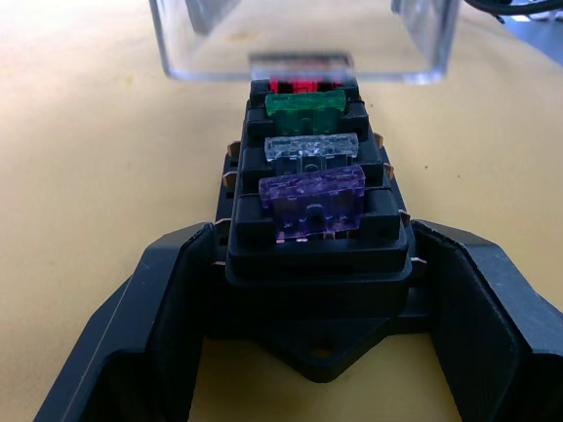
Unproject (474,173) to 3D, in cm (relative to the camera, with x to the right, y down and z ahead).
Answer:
(6.6, -1.3, 13.3)

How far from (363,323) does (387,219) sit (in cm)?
2.2

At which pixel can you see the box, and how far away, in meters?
[311,264], 0.079 meters

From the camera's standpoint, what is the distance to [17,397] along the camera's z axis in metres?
0.082

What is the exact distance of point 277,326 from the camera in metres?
0.081

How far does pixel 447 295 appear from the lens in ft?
0.254

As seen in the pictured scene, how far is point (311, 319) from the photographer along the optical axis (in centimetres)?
8.2

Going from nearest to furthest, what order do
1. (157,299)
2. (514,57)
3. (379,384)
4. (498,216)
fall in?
(157,299)
(379,384)
(498,216)
(514,57)

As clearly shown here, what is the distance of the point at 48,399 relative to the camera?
0.177 feet

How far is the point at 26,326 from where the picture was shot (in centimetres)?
9.3

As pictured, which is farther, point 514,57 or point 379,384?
point 514,57

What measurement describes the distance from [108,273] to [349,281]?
0.067 m

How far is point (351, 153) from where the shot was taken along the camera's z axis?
0.098 m

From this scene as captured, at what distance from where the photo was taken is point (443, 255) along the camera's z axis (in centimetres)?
8.0

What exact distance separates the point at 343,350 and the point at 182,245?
3.8cm

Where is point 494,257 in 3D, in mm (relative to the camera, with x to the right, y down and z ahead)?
(38, 8, 70)

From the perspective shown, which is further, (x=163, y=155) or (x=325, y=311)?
(x=163, y=155)

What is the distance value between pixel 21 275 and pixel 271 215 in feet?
0.244
